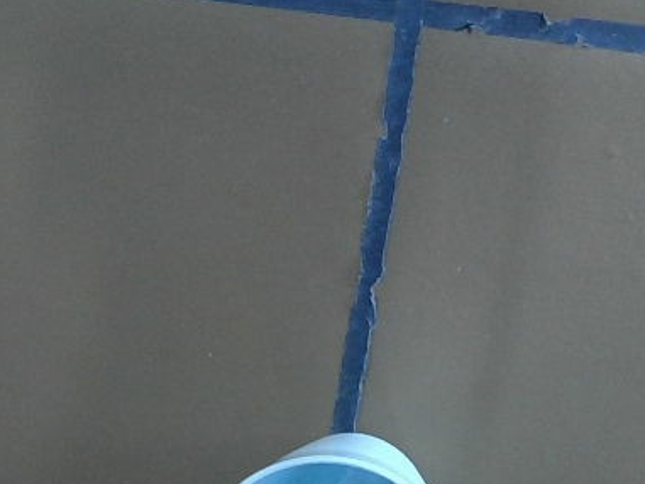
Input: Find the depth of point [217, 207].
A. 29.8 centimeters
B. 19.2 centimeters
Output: A
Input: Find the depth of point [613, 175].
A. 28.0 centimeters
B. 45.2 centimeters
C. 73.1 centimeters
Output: A
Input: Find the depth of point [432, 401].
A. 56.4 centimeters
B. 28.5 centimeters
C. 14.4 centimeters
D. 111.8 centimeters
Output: B
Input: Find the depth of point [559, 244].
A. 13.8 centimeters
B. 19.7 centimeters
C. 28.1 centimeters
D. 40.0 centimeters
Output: C
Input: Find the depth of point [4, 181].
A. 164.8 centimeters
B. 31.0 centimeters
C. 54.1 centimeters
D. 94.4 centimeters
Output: B
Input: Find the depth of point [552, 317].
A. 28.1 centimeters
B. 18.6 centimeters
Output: A
